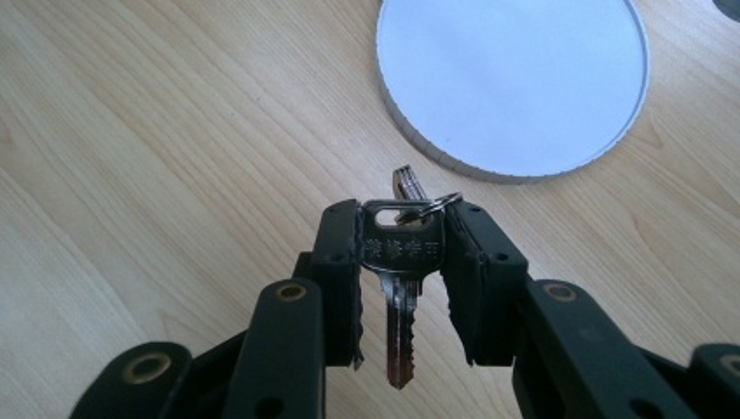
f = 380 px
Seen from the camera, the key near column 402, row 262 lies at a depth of 10.0 cm.
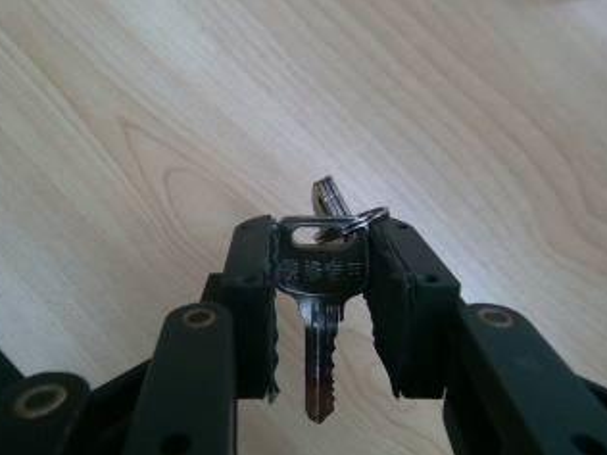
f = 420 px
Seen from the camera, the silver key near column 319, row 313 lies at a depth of 10.0 cm.
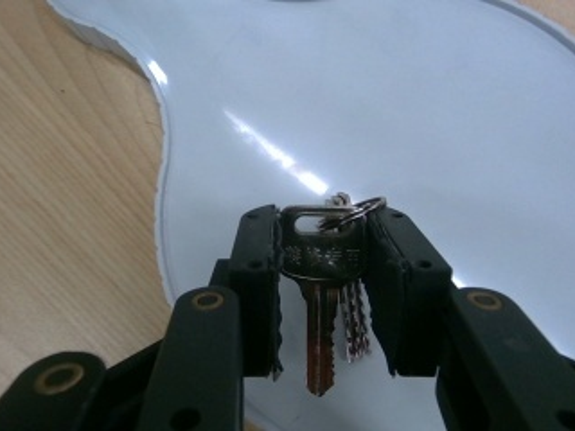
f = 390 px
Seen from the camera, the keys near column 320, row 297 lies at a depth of 9.7 cm.
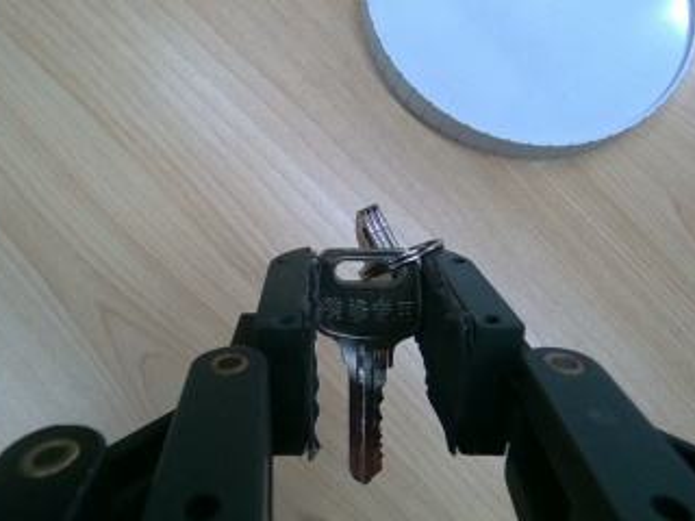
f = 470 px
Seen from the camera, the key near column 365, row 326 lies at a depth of 10.0 cm.
